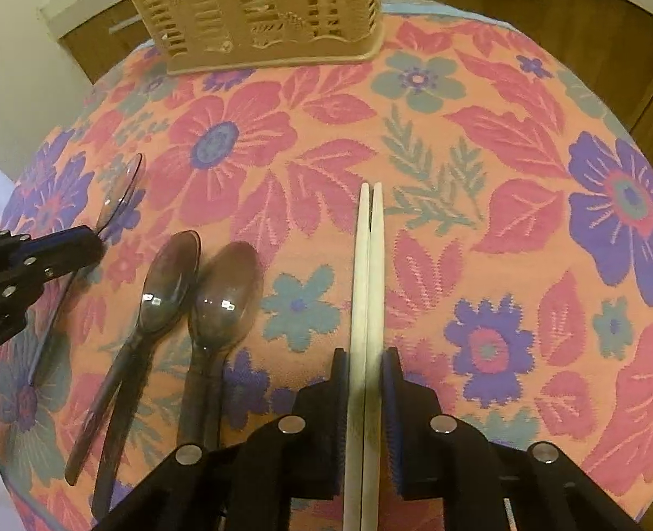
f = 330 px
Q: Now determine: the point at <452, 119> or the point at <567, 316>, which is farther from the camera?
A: I'd go with the point at <452, 119>.
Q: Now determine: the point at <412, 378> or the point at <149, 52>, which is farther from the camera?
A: I'd go with the point at <149, 52>.
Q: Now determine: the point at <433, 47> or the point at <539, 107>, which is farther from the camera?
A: I'd go with the point at <433, 47>.
